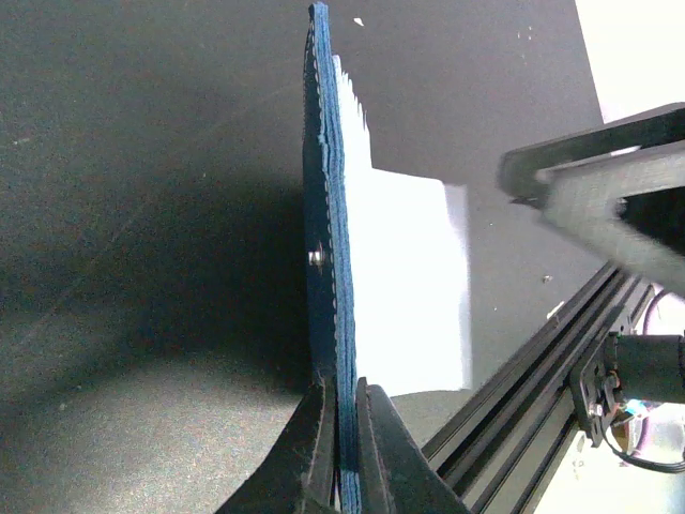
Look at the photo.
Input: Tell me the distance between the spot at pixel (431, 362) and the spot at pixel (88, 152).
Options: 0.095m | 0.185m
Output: 0.185m
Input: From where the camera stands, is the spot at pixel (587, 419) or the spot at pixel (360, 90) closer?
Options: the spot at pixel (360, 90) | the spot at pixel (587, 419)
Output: the spot at pixel (360, 90)
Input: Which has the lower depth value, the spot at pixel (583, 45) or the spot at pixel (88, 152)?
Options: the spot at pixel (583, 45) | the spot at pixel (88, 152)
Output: the spot at pixel (88, 152)
